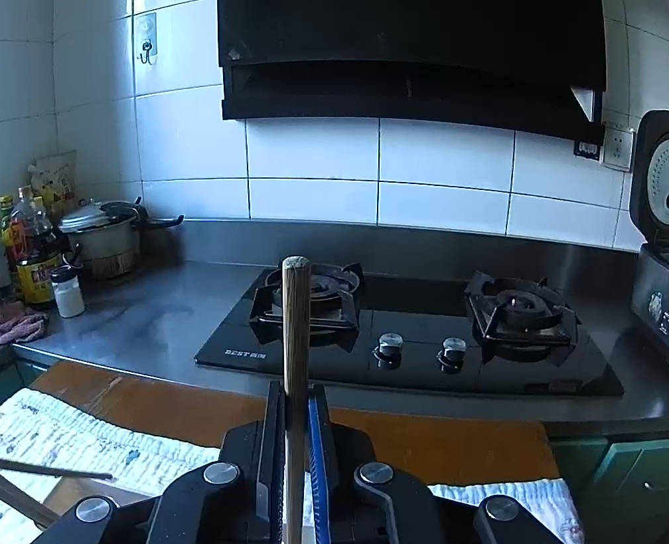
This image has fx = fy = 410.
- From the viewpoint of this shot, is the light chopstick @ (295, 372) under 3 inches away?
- no
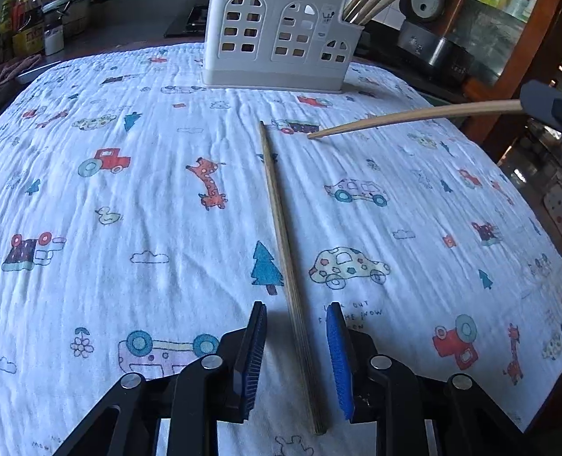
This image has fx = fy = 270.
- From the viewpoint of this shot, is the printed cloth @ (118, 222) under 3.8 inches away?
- no
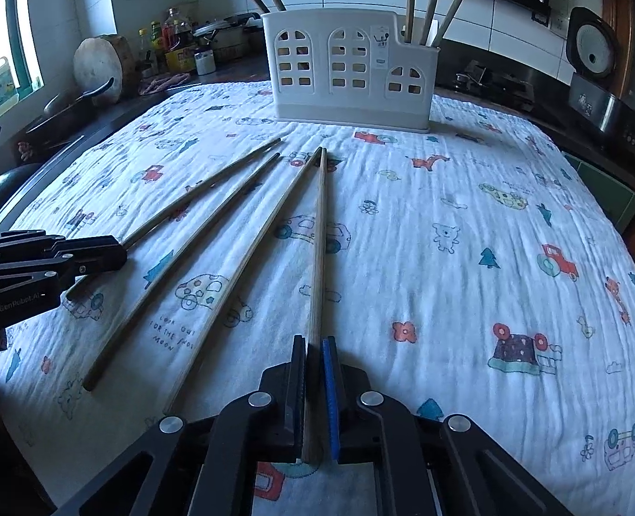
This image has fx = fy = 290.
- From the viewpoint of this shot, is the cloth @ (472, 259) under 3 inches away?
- no
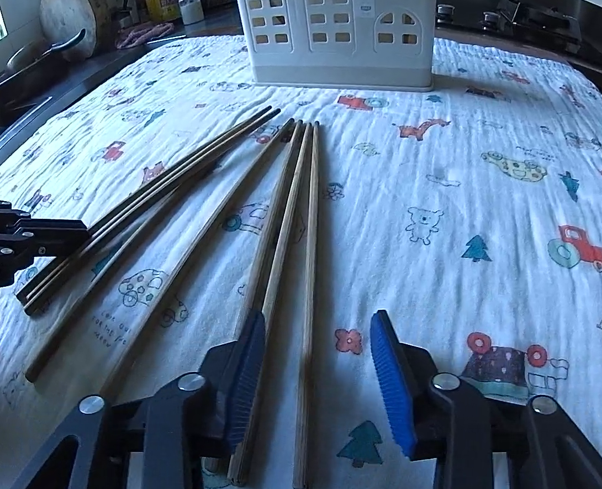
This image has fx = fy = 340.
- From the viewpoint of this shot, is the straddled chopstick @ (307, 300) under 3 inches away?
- no
